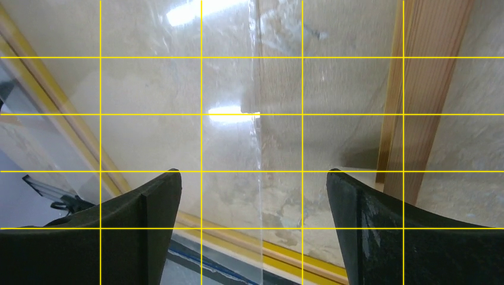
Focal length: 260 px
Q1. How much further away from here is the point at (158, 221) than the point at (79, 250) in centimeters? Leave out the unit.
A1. 5.0

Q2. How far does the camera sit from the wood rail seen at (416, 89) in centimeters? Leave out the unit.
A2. 9.2

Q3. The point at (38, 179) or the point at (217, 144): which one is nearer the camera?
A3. point at (217, 144)

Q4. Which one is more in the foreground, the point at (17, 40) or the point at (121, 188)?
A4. point at (17, 40)

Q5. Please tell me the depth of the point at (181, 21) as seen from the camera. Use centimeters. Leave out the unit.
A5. 14.1

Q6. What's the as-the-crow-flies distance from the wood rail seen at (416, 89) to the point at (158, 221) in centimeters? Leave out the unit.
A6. 11.6

